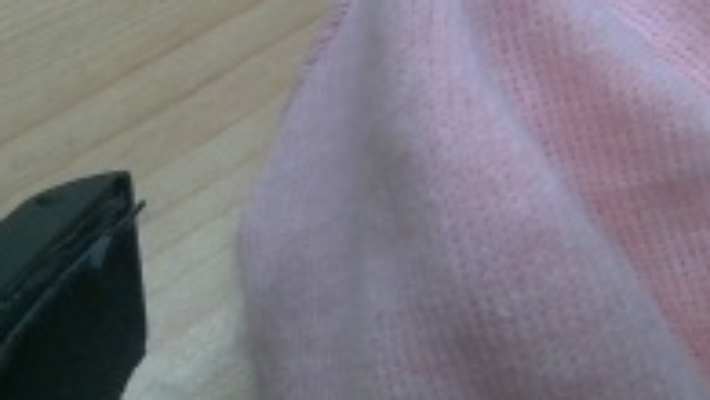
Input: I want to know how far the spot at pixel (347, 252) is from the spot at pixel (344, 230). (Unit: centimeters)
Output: They're about 0.4 centimeters apart.
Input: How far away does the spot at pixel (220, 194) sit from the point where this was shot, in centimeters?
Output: 15.4 centimeters or so.
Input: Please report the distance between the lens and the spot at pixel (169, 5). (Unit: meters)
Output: 0.171 meters.
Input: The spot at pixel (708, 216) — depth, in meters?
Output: The spot at pixel (708, 216) sits about 0.132 meters away.
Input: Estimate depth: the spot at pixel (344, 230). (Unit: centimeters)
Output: Looks like 14.5 centimeters.
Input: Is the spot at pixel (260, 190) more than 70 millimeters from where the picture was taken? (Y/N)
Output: Y
